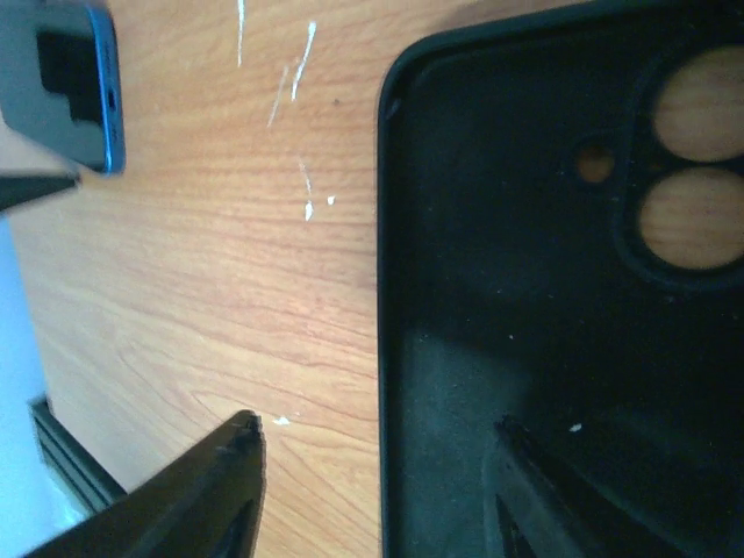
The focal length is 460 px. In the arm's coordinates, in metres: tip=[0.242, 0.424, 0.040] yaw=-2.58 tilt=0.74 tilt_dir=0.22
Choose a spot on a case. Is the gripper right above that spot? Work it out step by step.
Case: at (546, 291)
Going straight down, the gripper lands at: (442, 388)
Error right in the picture ≈ 0.024 m
Error up in the picture ≈ 0.030 m
Picture right, in the arm's axes = (cos(yaw), sin(yaw)) = (cos(-2.58), sin(-2.58)) = (-0.846, -0.533)
Picture up, in the arm's axes = (-sin(yaw), cos(yaw)) = (0.533, -0.846)
Move = error right * picture right + error up * picture up = 0.024 * (-0.846, -0.533) + 0.030 * (0.533, -0.846) = (-0.004, -0.038) m
New position = tip + move = (0.242, 0.424) + (-0.004, -0.038) = (0.238, 0.386) m
Length of the move = sqrt((-0.004)^2 + (-0.038)^2) = 0.038 m
Lined up (within 0.02 m)? 0.038 >= 0.02, so no
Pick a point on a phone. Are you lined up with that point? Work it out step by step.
Phone: at (64, 99)
Going straight down, the gripper lands at: (442, 388)
Error right in the picture ≈ -0.210 m
Error up in the picture ≈ 0.086 m
Picture right, in the arm's axes = (cos(yaw), sin(yaw)) = (cos(-2.58), sin(-2.58)) = (-0.846, -0.533)
Picture up, in the arm's axes = (-sin(yaw), cos(yaw)) = (0.533, -0.846)
Move = error right * picture right + error up * picture up = -0.210 * (-0.846, -0.533) + 0.086 * (0.533, -0.846) = (0.223, 0.039) m
New position = tip + move = (0.242, 0.424) + (0.223, 0.039) = (0.465, 0.463) m
Length of the move = sqrt(0.223^2 + 0.039^2) = 0.226 m
Lined up (within 0.02 m)? 0.226 >= 0.02, so no
